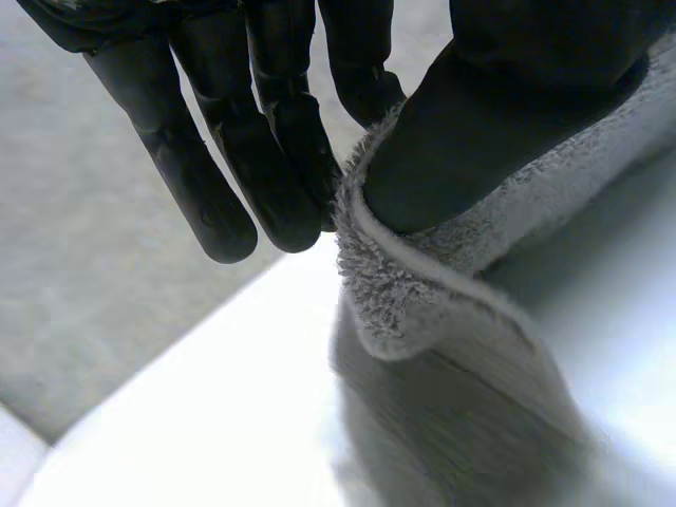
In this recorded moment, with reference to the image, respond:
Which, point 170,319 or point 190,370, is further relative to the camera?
point 170,319

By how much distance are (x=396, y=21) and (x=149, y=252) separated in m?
0.559

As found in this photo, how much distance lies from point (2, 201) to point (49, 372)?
0.253 m

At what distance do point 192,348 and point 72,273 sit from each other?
21.5cm

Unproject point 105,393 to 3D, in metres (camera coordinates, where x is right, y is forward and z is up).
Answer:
(-0.359, 0.632, -0.210)

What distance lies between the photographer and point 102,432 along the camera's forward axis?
50.2 centimetres

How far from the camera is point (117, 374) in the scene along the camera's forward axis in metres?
0.635

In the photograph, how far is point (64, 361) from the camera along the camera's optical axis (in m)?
0.611

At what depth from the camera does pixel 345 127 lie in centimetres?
69.9

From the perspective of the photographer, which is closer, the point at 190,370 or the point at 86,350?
the point at 190,370

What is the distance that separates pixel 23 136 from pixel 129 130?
133 mm

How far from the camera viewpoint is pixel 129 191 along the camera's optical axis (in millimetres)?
609

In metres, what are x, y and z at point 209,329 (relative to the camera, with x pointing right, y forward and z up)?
(-0.186, 0.595, -0.104)

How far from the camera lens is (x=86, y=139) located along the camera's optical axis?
583 mm

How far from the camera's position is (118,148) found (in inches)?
23.53

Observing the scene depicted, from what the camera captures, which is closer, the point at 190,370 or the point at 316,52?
the point at 190,370

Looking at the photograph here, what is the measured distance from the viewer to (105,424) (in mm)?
525

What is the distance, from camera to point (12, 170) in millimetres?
561

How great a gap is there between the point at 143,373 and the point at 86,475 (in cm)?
21.3

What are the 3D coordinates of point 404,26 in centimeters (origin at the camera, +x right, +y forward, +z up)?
(11.2, 71.0, 39.7)

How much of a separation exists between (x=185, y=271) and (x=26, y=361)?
253mm
